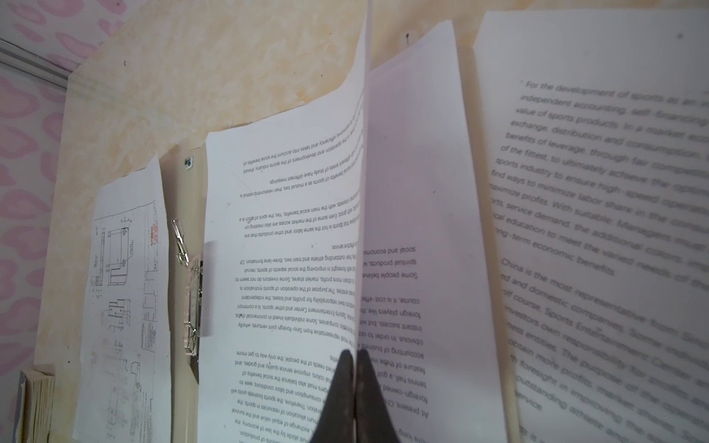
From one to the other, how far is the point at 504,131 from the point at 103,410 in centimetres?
46.8

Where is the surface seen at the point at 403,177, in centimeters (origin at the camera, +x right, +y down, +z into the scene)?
(3.0, -2.4, 14.6)

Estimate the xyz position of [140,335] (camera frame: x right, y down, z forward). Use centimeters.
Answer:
(-22.6, 11.2, 26.3)

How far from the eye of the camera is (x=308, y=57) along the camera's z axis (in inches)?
7.69

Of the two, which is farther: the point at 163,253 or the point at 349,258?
the point at 163,253

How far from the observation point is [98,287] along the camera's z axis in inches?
12.61

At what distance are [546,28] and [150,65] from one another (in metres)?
0.42

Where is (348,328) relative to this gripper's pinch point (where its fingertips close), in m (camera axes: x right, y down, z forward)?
(-0.002, 0.011, 0.059)

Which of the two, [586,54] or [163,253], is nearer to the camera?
[586,54]

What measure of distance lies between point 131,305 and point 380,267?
0.30m

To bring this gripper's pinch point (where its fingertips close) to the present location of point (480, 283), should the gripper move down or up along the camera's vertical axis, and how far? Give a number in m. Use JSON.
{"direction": "up", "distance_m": 0.022}

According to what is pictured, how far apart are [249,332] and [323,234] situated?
94mm

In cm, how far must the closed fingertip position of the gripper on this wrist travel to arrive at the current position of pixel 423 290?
6.0

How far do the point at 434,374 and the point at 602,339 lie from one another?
7.3cm

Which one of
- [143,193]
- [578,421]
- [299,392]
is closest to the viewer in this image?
[578,421]

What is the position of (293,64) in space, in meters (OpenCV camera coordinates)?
(-0.049, -0.121, 0.202)

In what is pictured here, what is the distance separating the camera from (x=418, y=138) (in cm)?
14.4

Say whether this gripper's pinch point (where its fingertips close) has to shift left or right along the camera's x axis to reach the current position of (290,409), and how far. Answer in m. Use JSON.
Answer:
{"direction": "left", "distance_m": 0.041}

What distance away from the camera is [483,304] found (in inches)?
4.85

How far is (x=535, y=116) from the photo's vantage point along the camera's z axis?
12.2 centimetres

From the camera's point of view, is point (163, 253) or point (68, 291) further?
point (68, 291)

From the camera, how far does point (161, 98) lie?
29.8 centimetres

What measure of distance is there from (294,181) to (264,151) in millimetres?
42

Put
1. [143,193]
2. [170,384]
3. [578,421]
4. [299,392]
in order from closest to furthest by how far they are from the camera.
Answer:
1. [578,421]
2. [299,392]
3. [170,384]
4. [143,193]

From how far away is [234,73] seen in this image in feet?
0.78

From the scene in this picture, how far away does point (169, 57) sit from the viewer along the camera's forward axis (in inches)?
11.80

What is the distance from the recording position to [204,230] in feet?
0.74
